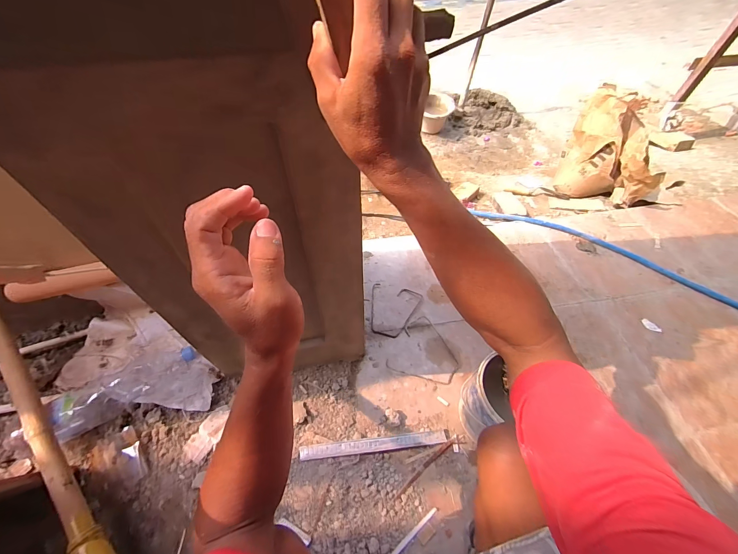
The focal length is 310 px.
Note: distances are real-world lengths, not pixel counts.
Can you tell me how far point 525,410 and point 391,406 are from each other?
22.05 inches

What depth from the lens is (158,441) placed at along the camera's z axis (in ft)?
2.130

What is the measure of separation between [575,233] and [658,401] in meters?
0.596

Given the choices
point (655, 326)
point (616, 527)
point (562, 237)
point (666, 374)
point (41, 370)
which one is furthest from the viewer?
point (562, 237)

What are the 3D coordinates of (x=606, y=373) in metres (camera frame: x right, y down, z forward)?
(0.623, 0.254, 0.826)

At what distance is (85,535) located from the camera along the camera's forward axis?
1.607 feet

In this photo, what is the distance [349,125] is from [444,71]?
2.051 metres

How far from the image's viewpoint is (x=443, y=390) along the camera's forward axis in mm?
813

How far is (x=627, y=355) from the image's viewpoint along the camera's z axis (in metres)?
0.868

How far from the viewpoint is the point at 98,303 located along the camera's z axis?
0.821 meters

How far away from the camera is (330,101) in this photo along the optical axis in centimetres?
23.6

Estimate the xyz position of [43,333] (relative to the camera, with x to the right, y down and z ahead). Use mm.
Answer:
(-843, 145, 812)

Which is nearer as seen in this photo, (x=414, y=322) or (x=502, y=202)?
(x=414, y=322)

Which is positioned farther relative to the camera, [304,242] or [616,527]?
[304,242]

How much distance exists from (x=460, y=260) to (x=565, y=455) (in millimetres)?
172

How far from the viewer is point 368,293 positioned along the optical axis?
1.002 meters

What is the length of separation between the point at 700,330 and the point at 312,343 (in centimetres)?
109.2

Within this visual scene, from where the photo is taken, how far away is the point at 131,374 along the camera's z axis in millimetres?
690

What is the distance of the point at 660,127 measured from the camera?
167.0 cm

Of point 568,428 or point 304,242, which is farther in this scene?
point 304,242

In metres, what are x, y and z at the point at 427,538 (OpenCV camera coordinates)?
(0.115, 0.520, 0.624)

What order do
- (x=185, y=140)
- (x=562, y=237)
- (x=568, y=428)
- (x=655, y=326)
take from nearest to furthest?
(x=568, y=428) < (x=185, y=140) < (x=655, y=326) < (x=562, y=237)

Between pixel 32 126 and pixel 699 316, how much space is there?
56.42 inches
